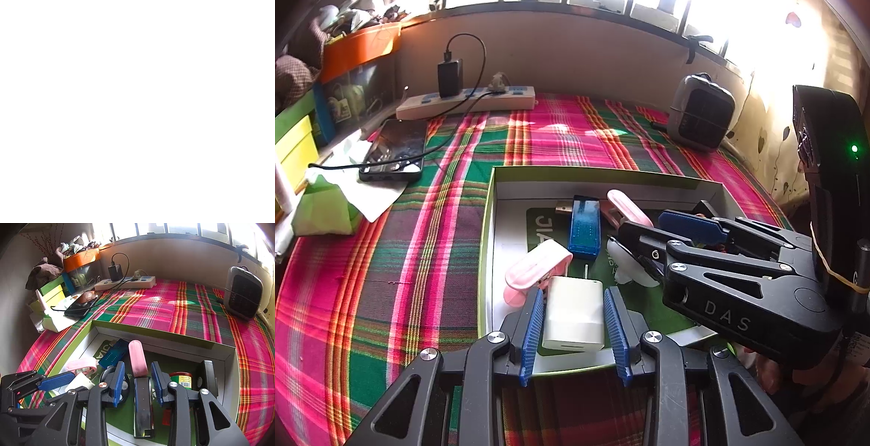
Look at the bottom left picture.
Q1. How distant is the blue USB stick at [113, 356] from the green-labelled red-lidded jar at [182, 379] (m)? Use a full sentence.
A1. In the real scene, the green-labelled red-lidded jar at [182, 379] and the blue USB stick at [113, 356] are separated by 0.10 meters, point to point.

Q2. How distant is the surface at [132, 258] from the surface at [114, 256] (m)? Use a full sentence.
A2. In the real scene, the surface at [114, 256] and the surface at [132, 258] are separated by 0.11 meters, point to point.

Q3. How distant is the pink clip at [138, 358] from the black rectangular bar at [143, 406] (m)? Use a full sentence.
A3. In the real scene, the black rectangular bar at [143, 406] and the pink clip at [138, 358] are separated by 0.06 meters, point to point.

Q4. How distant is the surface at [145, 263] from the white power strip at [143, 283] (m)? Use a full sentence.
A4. In the real scene, the white power strip at [143, 283] and the surface at [145, 263] are separated by 0.18 meters, point to point.

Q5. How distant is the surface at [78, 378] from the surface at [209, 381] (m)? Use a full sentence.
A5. In the real scene, the surface at [209, 381] and the surface at [78, 378] are separated by 0.16 meters, point to point.

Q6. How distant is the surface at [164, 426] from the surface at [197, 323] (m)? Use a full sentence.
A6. In the real scene, the surface at [197, 323] and the surface at [164, 426] are separated by 0.19 meters, point to point.

